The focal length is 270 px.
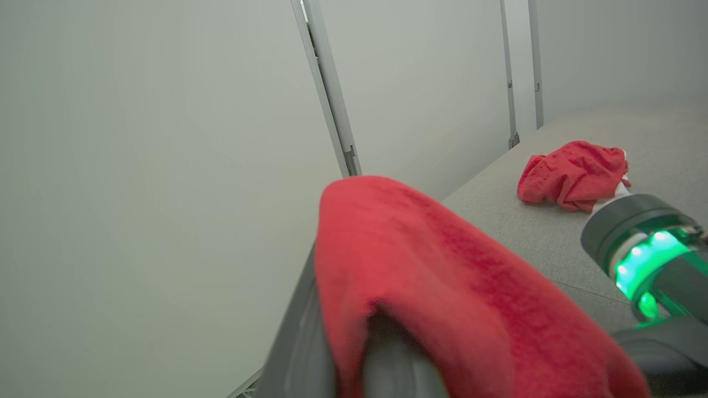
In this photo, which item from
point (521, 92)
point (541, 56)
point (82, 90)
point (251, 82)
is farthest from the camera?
point (521, 92)

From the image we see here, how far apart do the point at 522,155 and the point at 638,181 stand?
0.980 ft

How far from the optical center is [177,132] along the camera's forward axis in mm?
528

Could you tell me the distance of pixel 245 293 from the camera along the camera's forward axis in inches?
25.65

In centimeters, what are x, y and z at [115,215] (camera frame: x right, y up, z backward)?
(-43.7, -4.7, -47.9)

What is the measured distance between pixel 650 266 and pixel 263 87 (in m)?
0.676

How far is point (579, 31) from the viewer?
3.427 feet

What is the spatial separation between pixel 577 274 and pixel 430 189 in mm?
734

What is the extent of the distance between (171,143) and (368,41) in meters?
0.600

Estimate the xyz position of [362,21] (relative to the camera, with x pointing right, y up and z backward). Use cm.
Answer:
(2.4, 48.8, -77.6)

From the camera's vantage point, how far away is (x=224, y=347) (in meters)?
0.633

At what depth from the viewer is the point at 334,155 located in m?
0.777

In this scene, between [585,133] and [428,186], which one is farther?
[428,186]

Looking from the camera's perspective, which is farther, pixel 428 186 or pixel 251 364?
pixel 428 186

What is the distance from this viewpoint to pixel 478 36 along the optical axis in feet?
3.843

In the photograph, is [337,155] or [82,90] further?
[337,155]

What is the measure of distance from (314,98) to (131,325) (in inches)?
25.27

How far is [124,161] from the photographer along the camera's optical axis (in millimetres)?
479

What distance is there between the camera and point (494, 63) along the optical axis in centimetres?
129.0

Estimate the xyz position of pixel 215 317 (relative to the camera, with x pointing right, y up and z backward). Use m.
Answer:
(-0.320, -0.295, -0.612)

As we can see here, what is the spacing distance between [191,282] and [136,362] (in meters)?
0.182

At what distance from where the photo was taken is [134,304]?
510 millimetres

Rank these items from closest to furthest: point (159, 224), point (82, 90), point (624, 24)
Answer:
1. point (82, 90)
2. point (159, 224)
3. point (624, 24)
